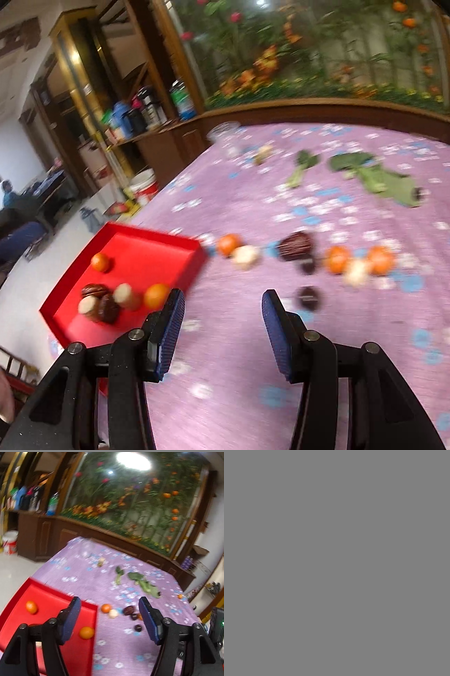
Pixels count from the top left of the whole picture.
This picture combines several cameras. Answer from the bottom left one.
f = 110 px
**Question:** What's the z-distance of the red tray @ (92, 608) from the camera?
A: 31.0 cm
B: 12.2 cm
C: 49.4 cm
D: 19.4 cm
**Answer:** A

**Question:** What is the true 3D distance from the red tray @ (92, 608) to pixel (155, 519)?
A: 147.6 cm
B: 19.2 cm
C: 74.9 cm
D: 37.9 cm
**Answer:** A

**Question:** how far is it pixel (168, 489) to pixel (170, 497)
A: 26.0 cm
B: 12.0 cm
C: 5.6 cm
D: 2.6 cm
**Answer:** B

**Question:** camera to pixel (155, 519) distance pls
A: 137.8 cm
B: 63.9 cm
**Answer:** A

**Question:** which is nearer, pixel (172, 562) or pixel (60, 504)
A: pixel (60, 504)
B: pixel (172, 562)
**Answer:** A

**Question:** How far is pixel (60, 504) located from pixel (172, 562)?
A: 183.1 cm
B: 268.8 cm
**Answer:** A

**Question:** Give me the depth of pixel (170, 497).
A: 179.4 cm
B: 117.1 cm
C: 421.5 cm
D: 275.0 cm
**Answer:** B

